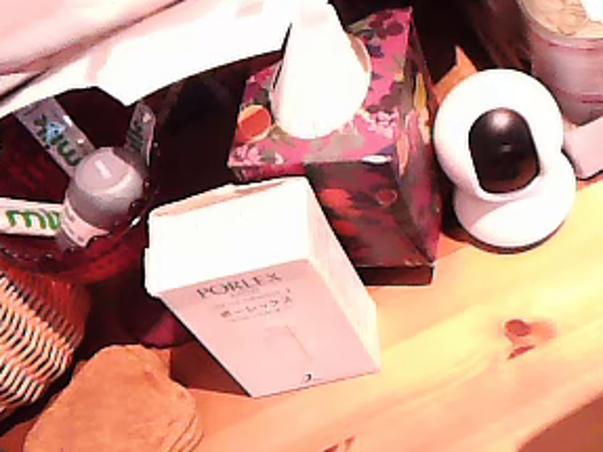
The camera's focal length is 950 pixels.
(1) Where along the depth axis is point (473, 438), counting from the camera? [m] A rough figure will do.
Solution: Around 0.58 m
(2) So how far away from us is point (570, 198) in this picture? [m] A rough figure will do.
Solution: Around 0.64 m
(3) Compute the depth of point (181, 432) in camera coordinates. [m] A rough figure will do.
Solution: Around 0.64 m
(4) Camera distance of point (337, 364)? [m] A rough figure will do.
Solution: Around 0.62 m
(5) What's the depth to point (385, 375)? [m] A rough figure will do.
Solution: Around 0.63 m
(6) Quick one: depth of point (551, 160)? [m] A rough figure will do.
Solution: Around 0.60 m
(7) Depth of point (465, 108) from the viewer? [m] A rough figure will do.
Solution: Around 0.58 m
